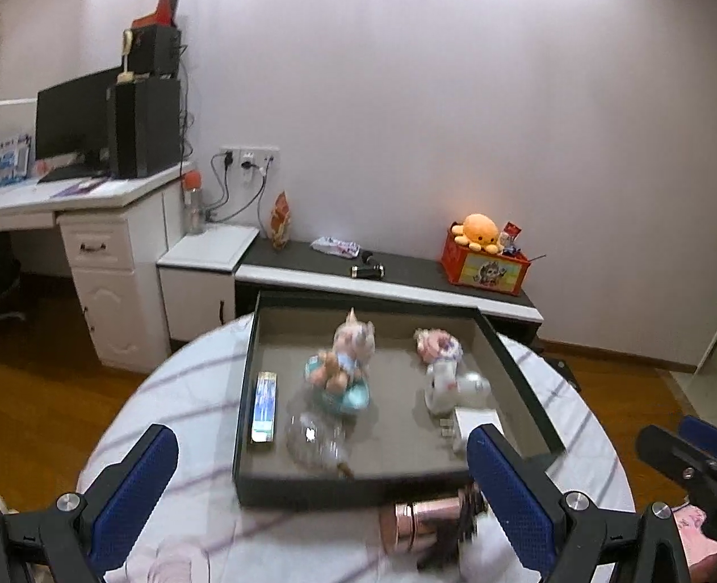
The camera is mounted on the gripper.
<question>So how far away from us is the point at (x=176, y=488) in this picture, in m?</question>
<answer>Roughly 0.213 m.</answer>
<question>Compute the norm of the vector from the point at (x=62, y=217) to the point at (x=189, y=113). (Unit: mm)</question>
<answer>Roughly 659 mm.</answer>
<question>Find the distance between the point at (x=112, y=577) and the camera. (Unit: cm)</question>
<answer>13.2 cm or so.</answer>
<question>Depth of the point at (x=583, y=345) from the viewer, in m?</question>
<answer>It's 1.761 m away.</answer>
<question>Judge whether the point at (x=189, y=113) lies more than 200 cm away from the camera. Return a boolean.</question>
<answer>False</answer>
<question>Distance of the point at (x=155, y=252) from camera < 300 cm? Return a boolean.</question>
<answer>True</answer>
